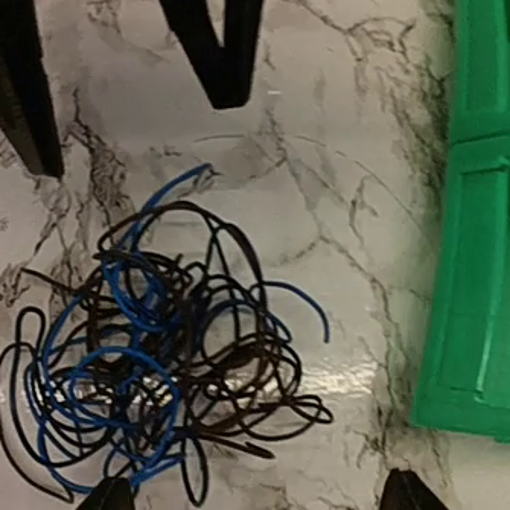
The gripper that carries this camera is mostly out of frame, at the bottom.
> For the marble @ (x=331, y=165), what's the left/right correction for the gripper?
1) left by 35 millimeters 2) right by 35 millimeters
2)
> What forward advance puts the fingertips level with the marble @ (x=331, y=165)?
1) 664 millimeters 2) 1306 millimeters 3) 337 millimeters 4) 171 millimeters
4)
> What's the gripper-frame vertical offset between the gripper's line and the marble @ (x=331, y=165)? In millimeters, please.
Up by 12 millimeters
